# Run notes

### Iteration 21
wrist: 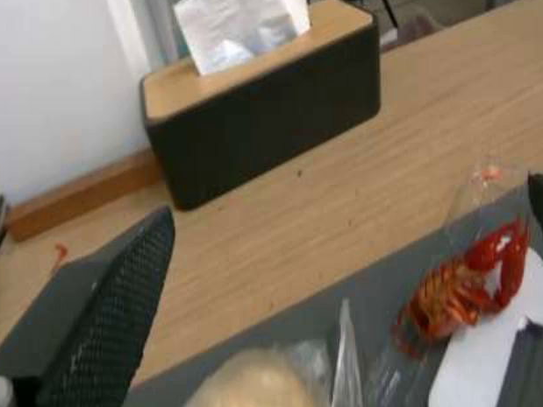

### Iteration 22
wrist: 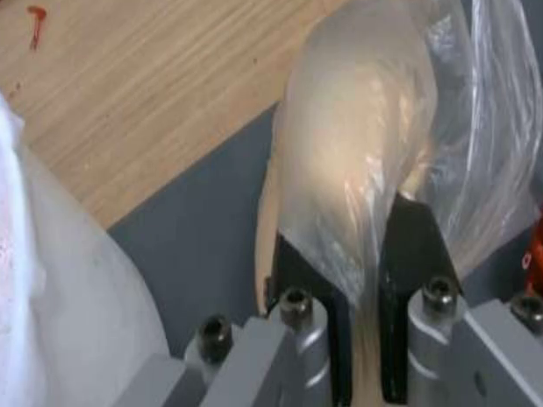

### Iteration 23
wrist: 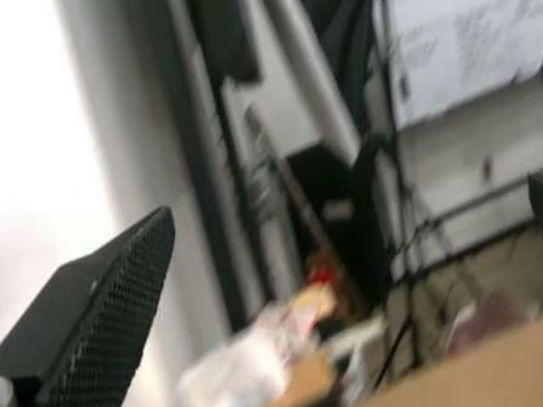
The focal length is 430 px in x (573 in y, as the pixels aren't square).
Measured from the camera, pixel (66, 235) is 54.6 cm away.
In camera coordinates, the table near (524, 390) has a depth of 50.3 cm.
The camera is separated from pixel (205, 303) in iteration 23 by 82.3 cm.
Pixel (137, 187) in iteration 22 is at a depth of 23.0 cm.
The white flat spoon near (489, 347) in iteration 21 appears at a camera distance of 25.5 cm.
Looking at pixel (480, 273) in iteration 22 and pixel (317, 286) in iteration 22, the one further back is pixel (480, 273) in iteration 22.
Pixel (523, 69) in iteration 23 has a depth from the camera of 229.0 cm.
